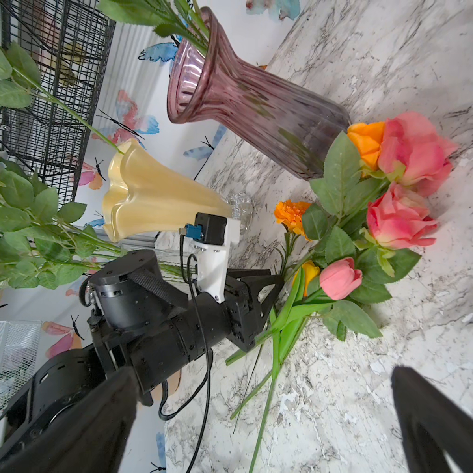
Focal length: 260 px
what's the in-plane offset to the purple vase at [291, 123] from the tool tip's line
Give it in centimeters.
Right by 3.5 centimeters / up by 5.9 centimeters
you're the gripper. is the yellow vase at [151, 199] less than 80 centimeters from your fingertips?
Yes
Under 30 centimeters from my fingertips to the pink tulip at [341, 276]?
Yes
What's the depth to the purple vase at [291, 123] in centimeters?
Around 29.9 centimeters
